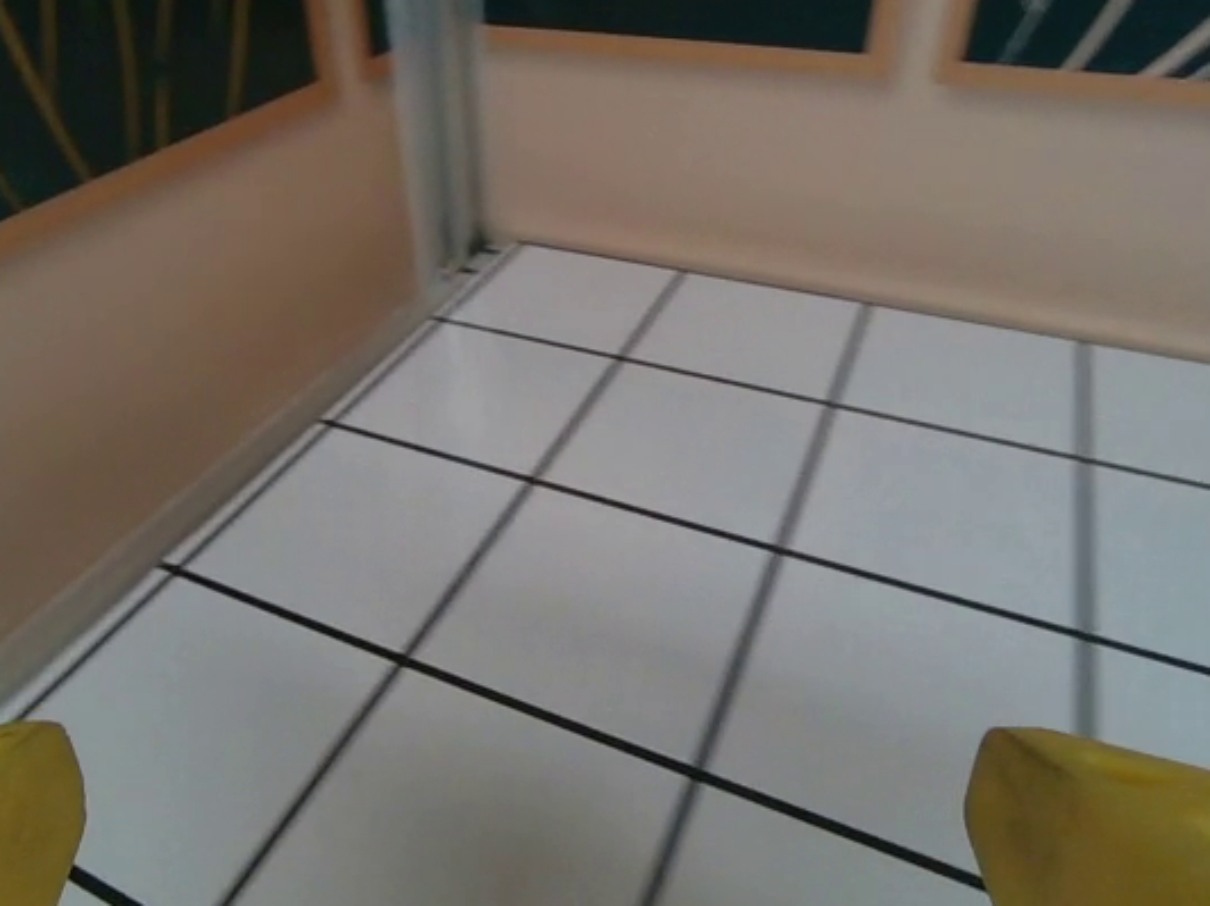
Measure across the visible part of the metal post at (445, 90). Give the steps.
Real span ≈ 5.0 cm
Edge pixels: (396, 95), (477, 88)
Apparent span = √((477 - 396)² + (95 - 88)²) = 81 px
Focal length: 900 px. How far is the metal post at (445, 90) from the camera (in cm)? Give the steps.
Depth = focal length · real span / apparent span = 900 · 5.0 / 81 = 55.6 cm
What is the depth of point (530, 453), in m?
0.38
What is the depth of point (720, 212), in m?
0.52
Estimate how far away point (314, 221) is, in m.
0.48
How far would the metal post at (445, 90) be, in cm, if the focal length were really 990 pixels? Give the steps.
Depth = focal length · real span / apparent span = 990 · 5.0 / 81 = 61.1 cm
